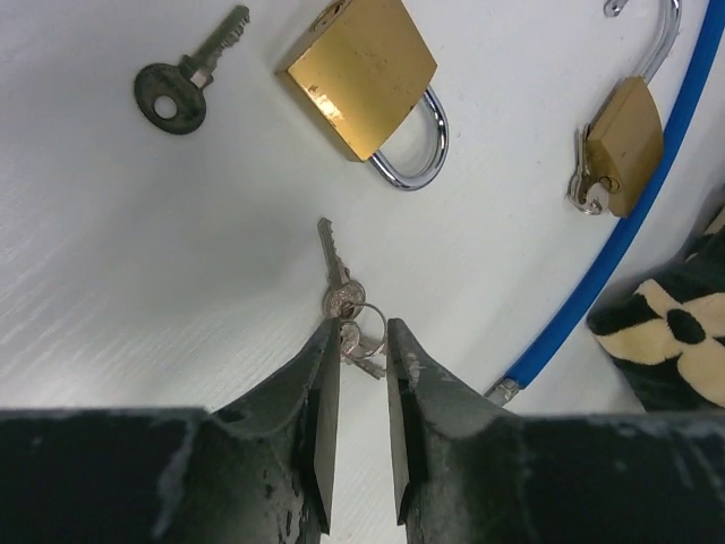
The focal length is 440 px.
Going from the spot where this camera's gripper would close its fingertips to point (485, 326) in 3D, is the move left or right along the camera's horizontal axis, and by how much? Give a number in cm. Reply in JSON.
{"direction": "right", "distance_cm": 6.5}

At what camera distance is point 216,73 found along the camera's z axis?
0.425ft

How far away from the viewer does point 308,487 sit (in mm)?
74

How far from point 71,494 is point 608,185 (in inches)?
11.32

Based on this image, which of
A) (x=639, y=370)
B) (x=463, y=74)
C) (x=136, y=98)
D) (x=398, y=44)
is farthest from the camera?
(x=639, y=370)

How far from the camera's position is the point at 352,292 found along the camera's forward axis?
17.8 cm

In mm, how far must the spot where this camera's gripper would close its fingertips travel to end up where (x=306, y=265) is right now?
33

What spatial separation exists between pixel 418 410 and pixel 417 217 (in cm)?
12.4

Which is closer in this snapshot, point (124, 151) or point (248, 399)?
point (248, 399)

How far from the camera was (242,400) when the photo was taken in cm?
8.4

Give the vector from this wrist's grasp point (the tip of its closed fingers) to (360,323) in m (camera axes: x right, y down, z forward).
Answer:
(-0.001, 0.003, 0.037)

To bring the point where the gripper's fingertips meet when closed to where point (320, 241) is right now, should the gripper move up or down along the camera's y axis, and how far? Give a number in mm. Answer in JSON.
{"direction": "up", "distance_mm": 30}

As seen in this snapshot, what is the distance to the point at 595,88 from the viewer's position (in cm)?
24.5

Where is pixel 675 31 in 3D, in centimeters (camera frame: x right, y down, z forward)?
(18.9, -14.8, 27.0)

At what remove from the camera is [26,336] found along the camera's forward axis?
11.8 centimetres

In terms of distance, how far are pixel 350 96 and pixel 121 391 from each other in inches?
4.61

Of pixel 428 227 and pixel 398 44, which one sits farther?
pixel 428 227

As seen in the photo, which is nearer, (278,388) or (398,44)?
(278,388)

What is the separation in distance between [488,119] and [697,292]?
0.25m

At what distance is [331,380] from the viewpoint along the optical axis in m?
0.11

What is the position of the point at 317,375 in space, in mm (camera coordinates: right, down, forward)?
(-11, 22, 95)

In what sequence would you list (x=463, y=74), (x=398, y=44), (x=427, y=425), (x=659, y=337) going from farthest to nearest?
(x=659, y=337), (x=463, y=74), (x=398, y=44), (x=427, y=425)

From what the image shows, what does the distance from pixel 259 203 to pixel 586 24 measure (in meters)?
0.20

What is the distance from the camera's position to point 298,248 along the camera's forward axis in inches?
6.32

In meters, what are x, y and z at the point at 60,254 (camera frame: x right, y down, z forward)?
(-0.083, -0.005, 0.118)

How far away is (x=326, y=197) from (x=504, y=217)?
4.16 inches

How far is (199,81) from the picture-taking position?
12.6 centimetres
